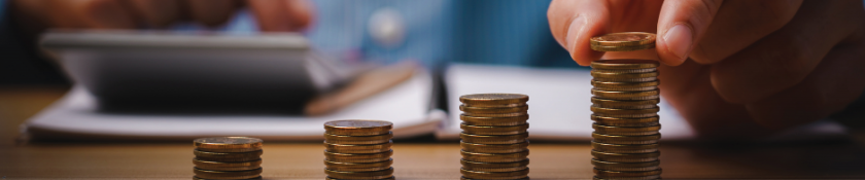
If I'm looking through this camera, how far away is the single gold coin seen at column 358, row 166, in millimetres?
About 260 mm
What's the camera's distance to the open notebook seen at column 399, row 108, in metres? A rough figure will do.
About 0.38 m
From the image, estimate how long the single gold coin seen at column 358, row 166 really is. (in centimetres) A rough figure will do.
About 2 cm
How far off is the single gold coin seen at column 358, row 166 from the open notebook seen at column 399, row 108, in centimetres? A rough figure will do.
About 12 cm
